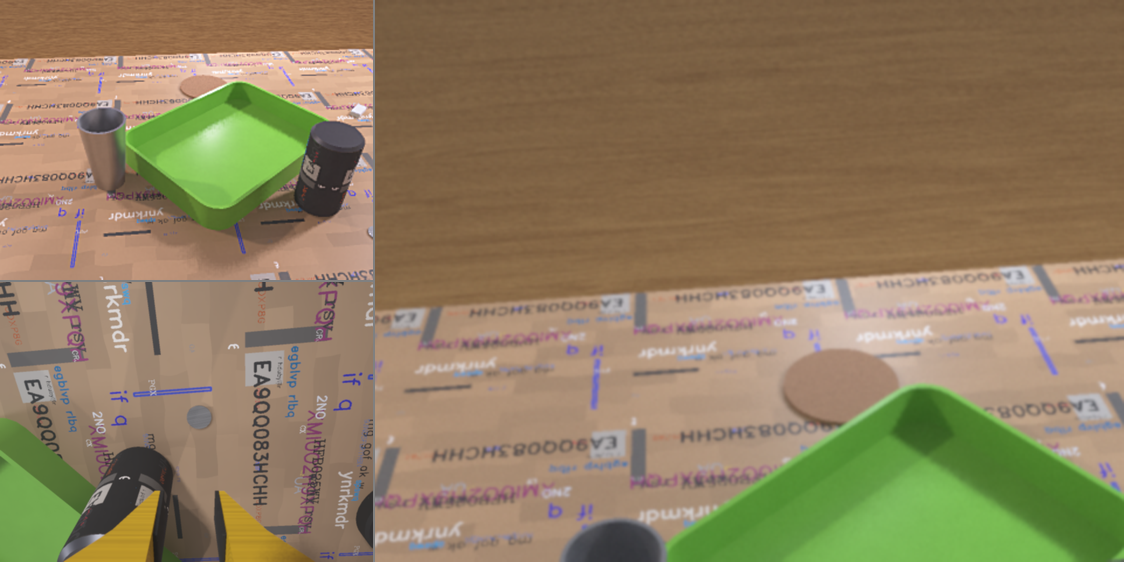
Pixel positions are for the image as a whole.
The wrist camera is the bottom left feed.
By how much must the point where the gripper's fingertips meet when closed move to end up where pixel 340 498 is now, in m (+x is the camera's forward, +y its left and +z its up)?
(0.161, -0.161, -0.042)

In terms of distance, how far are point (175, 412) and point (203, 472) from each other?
0.236 ft

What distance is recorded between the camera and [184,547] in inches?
12.65

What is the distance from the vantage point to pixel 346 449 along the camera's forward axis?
0.875ft

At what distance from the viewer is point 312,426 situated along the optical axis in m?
0.259

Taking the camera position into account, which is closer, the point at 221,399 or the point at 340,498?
the point at 221,399

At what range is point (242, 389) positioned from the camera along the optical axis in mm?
247

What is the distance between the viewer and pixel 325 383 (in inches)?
9.56

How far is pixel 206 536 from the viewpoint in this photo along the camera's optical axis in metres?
0.314

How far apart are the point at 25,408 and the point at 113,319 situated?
123mm

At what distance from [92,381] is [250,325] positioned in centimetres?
14.8

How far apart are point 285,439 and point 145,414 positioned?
13.7cm

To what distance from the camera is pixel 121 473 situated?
22.5cm

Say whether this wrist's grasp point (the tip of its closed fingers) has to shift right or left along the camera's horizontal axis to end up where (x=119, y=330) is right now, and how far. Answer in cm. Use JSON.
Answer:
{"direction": "left", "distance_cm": 5.9}

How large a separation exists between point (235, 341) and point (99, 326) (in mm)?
116

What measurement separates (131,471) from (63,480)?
8.5cm

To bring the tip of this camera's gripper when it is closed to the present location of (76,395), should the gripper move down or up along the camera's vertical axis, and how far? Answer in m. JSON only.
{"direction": "up", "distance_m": 0.063}

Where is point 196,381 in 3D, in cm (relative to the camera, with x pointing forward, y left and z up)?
(24.6, -0.9, 3.6)

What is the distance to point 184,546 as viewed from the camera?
321 mm

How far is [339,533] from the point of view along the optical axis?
0.306 metres

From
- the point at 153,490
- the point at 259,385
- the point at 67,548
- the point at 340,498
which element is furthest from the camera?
the point at 340,498

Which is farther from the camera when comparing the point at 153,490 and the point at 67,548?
the point at 153,490

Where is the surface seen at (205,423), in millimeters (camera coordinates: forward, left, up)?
(259, -18, -1)

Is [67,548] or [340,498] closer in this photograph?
[67,548]

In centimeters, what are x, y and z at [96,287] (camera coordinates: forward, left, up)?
(22.0, 7.3, 10.8)

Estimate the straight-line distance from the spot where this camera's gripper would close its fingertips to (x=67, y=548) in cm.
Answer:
9.2

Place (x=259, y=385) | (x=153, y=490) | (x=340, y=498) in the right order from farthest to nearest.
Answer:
(x=340, y=498) → (x=259, y=385) → (x=153, y=490)
